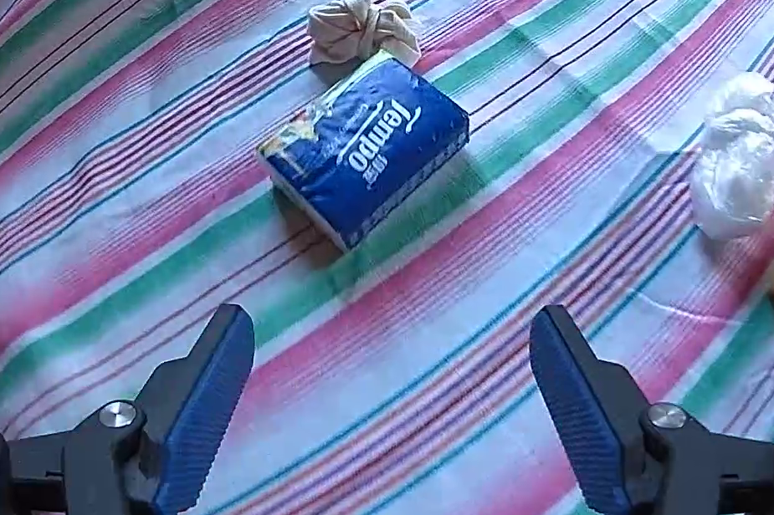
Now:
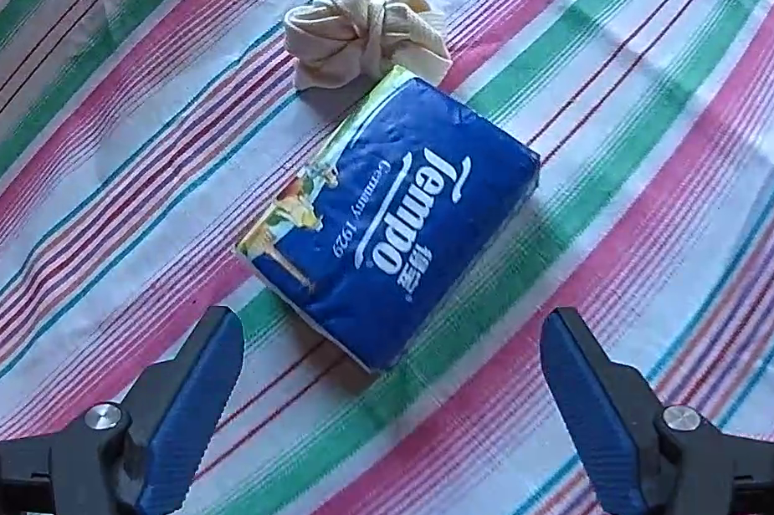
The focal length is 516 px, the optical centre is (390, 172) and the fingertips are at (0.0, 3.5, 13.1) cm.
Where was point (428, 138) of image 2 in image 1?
[395, 94]
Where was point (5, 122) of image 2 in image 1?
[76, 59]
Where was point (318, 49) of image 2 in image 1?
[330, 35]
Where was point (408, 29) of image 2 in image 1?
[393, 28]
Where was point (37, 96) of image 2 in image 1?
[106, 43]
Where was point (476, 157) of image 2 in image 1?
[425, 108]
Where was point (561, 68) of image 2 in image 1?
[499, 70]
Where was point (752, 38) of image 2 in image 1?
[657, 64]
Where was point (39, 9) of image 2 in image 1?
out of view
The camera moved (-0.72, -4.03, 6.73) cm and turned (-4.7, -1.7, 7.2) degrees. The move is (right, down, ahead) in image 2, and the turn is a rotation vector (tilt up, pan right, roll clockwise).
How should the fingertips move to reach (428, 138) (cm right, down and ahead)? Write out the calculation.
Same point in image 1: (395, 94)
Lens distortion: small
With the camera's turn undone = (395, 94) rotated by (4.7, 1.7, -7.2) degrees = (398, 49)
Disparity in y = 49 - 138 = -89 px
Pixels from centre = 49 - 172 = -123 px
Depth = (focal length * move down - pixels from centre * move ahead) / disparity = (516 * (-4.03) - (-123) * 6.73) / (-89) = (-2079.48 - (-827.79)) / (-89) = -1251.69 / (-89) = 14.1 cm
Right of the camera = (x - centre x) * depth / focal length = (428 - 390) * 14.1 / 516 = 1.0 cm
Down from the camera = (y - centre y) * depth / focal length = (138 - 172) * 14.1 / 516 = -0.9 cm
From the fingertips = (right, down, depth) - fingertips = (1.0, -0.9, 14.1) - (0.0, 3.5, 13.1) = (1.0, -4.4, 1.0) cm
Is that point where the fingertips would close? no
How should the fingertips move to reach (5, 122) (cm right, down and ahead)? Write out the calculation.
Same point in image 1: (76, 59)
Lens distortion: too large to triangulate
Estimated depth ≈ 18.5 cm
Right of the camera ≈ -17.5 cm
Down from the camera ≈ -2.3 cm
From the fingertips = (right, down, depth) - fingertips = (-17.5, -2.3, 18.5) - (0.0, 3.5, 13.1) = (-17.5, -5.8, 5.4) cm
Is that point where the fingertips would close? no
